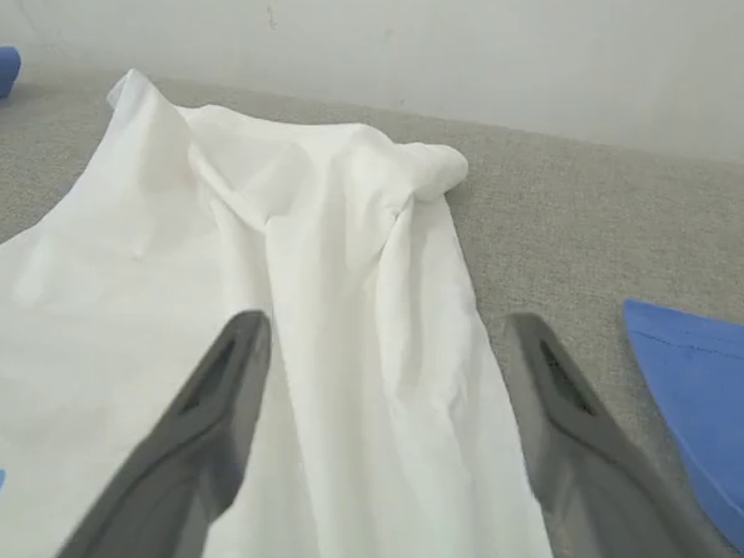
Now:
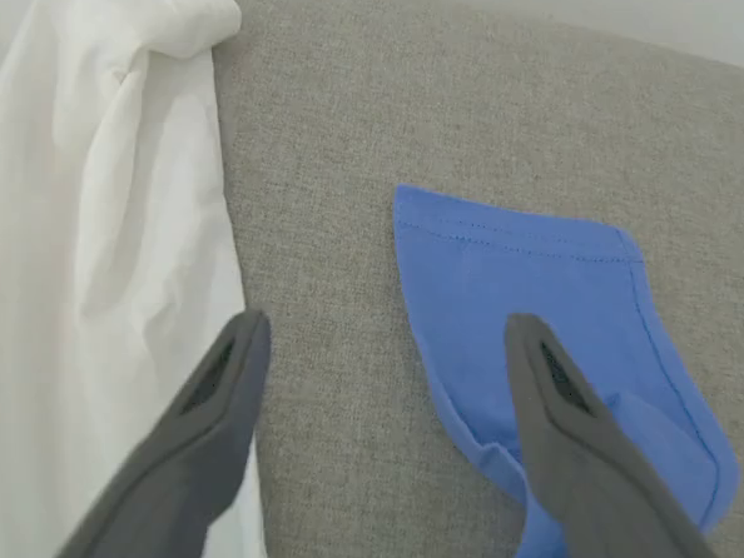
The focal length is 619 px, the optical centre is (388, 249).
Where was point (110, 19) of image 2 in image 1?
[387, 171]
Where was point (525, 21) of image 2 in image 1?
[699, 162]
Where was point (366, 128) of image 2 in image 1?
[582, 253]
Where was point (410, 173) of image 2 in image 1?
[629, 291]
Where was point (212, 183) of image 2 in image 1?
[470, 297]
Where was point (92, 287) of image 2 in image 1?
[402, 374]
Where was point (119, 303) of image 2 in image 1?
[422, 389]
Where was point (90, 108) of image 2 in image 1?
[374, 238]
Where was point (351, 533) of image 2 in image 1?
out of view
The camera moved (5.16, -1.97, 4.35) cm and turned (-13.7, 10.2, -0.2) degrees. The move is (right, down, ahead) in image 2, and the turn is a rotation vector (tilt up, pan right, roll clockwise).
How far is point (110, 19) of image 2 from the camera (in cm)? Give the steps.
In image 1: (387, 171)
Lens distortion: small
Without the rotation = (387, 171) rotated by (13.7, -10.2, 0.2) degrees = (272, 9)
Disparity in x = 272 - 110 = 162 px
Pixels from centre = 272 - 388 = -116 px
Depth = (focal length · move right - pixels from centre · move ahead) / disparity = (619 · 5.16 - (-116) · 4.35) / 162 = (3194.04 - (-504.6)) / 162 = 3698.64 / 162 = 22.8 cm
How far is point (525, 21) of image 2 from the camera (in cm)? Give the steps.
In image 1: (699, 162)
Lens distortion: small
Without the rotation = (699, 162) rotated by (13.7, -10.2, 0.2) degrees = (586, 16)
Disparity in x = 586 - 525 = 61 px
Pixels from centre = 586 - 388 = 198 px
Depth = (focal length · move right - pixels from centre · move ahead) / disparity = (619 · 5.16 - 198 · 4.35) / 61 = (3194.04 - 861.3) / 61 = 2332.74 / 61 = 38.2 cm
